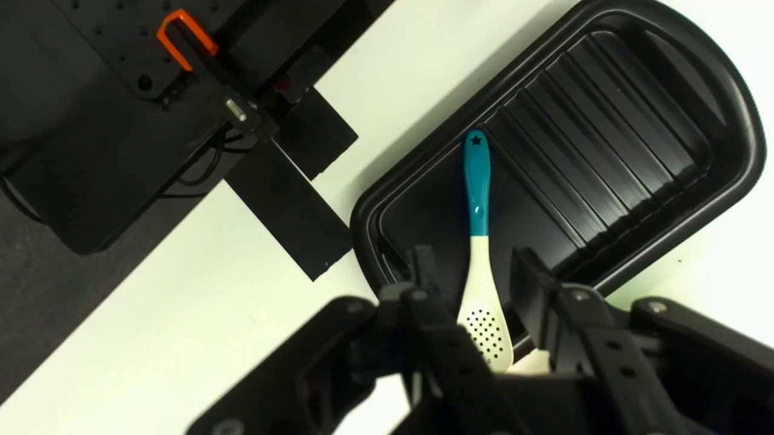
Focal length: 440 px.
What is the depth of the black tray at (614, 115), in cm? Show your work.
Real size: about 15.4 cm
Edge pixels: (479, 92), (638, 272)
Size in the image = sqrt((638 - 479)^2 + (272 - 92)^2) = 240 px
Distance = focal length * real size / size in the image = 440 * 15.4 / 240 = 28.2 cm
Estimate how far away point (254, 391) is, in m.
0.089
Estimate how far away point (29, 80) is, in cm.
34.8
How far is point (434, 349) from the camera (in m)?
0.095
